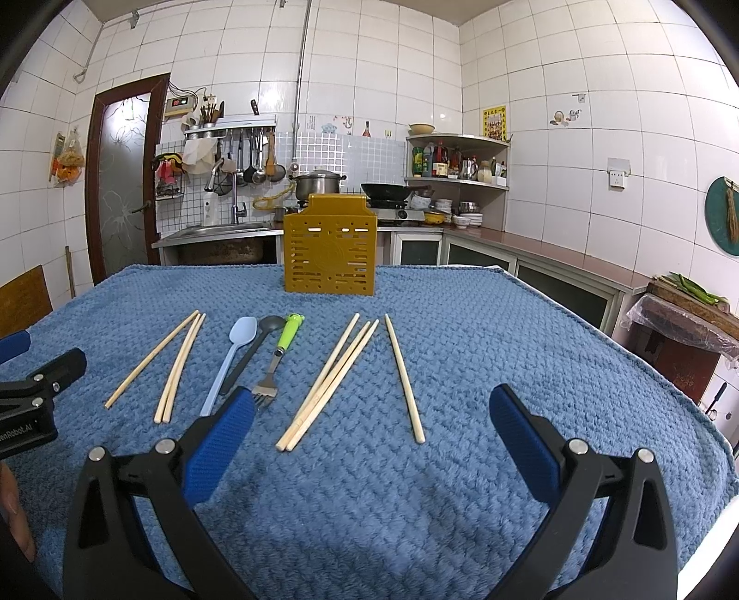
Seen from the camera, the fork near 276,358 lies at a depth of 0.277 m.
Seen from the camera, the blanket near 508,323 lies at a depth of 0.384 m.
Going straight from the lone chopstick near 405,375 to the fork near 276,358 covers 0.130 m.
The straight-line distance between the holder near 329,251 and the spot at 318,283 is 0.057 m.
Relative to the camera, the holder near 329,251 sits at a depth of 0.446 m.
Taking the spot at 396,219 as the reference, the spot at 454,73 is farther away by 0.253 m.
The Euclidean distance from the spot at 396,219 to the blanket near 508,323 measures 1.216 m.
